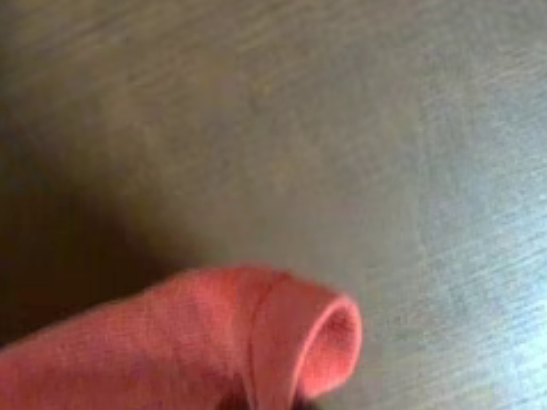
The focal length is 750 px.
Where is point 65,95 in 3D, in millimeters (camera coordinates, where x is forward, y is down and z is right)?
(162, -24, -46)

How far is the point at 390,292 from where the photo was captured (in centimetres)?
17.8

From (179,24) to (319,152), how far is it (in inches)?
1.64

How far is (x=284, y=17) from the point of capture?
158 mm

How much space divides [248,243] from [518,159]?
2.54 inches

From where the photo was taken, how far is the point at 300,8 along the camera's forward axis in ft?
0.516

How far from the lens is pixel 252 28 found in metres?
0.158

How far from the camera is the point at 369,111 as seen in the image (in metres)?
0.165

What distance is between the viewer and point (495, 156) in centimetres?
16.8

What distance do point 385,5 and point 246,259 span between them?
6.6 centimetres

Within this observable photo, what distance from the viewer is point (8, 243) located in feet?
0.564

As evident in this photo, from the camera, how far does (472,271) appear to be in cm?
17.7

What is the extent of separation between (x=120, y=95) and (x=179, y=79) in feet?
0.045

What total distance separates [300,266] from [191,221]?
0.091 ft

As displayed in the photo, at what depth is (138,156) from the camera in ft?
0.546

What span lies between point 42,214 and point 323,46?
0.074 m

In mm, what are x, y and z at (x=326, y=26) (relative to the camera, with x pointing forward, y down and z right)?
(159, -39, 11)

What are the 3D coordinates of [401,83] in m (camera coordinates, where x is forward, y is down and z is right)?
(0.163, -0.027, 0.028)
